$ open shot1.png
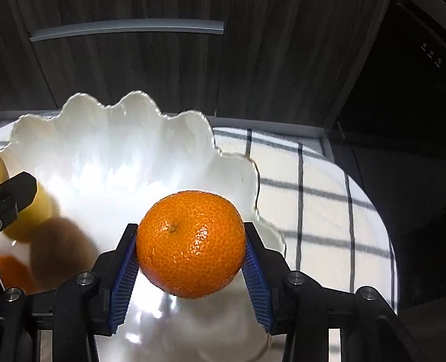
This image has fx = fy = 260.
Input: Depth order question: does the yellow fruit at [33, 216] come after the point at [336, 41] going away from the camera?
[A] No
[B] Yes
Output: A
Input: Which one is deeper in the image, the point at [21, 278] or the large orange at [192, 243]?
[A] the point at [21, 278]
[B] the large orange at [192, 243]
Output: A
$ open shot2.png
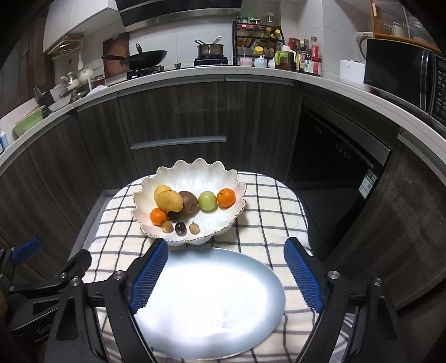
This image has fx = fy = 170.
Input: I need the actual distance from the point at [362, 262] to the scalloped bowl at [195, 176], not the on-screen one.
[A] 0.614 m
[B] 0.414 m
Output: A
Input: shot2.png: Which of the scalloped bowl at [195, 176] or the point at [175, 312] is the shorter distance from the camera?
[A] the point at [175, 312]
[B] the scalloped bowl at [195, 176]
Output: A
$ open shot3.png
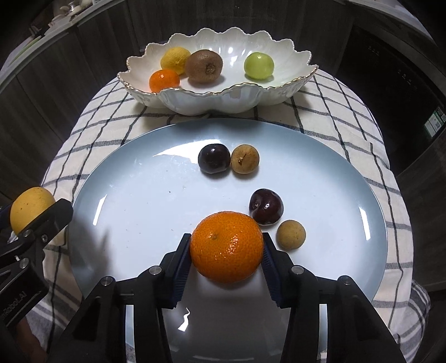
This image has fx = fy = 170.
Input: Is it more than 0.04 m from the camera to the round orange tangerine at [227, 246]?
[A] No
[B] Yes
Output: B
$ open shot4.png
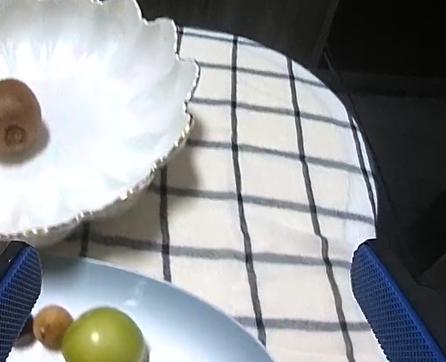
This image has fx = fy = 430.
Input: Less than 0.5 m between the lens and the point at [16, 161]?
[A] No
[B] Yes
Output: B
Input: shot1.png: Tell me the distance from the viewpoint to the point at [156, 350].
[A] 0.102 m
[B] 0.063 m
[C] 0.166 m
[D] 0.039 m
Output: C
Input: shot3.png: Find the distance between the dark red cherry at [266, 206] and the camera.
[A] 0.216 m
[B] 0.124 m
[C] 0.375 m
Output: B
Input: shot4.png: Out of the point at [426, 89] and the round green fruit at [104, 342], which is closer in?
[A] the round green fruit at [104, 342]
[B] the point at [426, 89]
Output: A
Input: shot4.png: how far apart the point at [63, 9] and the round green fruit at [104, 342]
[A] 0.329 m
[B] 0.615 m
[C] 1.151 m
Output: A
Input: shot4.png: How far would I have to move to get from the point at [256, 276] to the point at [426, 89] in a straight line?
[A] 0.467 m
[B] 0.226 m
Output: A
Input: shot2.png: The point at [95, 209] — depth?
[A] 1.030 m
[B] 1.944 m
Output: A
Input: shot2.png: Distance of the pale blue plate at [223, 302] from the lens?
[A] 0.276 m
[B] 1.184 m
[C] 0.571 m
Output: A
